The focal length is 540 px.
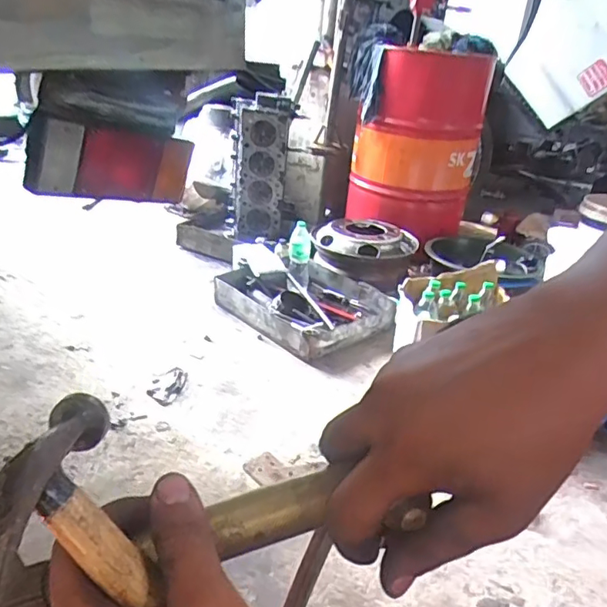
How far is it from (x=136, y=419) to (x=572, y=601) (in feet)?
3.166

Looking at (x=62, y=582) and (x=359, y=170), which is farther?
(x=359, y=170)

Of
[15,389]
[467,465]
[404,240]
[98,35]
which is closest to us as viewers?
[467,465]

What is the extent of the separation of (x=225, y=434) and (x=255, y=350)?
0.351 meters

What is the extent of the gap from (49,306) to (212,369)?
2.006ft

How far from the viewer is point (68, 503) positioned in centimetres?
22.9

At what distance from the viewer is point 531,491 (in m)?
0.233

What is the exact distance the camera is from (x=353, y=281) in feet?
5.936

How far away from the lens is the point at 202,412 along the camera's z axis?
1325 millimetres

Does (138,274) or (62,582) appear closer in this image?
(62,582)

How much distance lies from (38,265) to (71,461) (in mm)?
1005

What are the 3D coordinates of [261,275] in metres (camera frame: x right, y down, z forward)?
(-0.137, -0.092, 1.777)

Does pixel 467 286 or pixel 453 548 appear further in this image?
pixel 467 286

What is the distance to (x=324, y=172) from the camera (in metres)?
2.139

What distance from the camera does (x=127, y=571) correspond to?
0.760 feet

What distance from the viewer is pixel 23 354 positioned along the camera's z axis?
4.813 ft

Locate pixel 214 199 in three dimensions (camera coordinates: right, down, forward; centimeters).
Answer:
(-38.6, -45.0, 236.3)

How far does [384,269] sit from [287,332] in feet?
1.587

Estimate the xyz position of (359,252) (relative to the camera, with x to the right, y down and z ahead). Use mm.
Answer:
(187, -171, 1817)

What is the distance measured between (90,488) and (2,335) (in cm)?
64.6

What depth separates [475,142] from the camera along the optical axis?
2197 millimetres

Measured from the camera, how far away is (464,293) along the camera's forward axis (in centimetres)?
148.2

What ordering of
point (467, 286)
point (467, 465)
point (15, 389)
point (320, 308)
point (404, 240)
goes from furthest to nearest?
point (404, 240), point (320, 308), point (467, 286), point (15, 389), point (467, 465)
